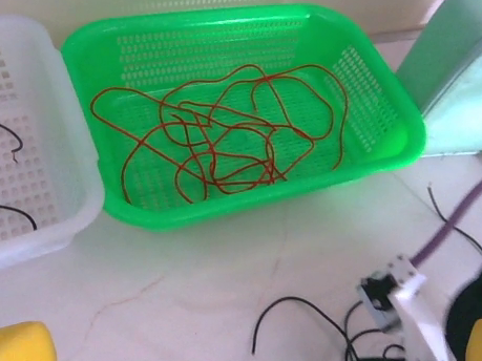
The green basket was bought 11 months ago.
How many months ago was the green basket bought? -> The green basket was bought 11 months ago.
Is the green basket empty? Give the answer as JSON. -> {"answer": "no"}
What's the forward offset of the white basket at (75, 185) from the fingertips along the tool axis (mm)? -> 269 mm
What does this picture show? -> A green plastic basket holding tangled red wire sits on a pale surface beside a white basket with dark wires in it, with more black wires lying loose nearby.
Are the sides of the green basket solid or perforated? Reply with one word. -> Perforated
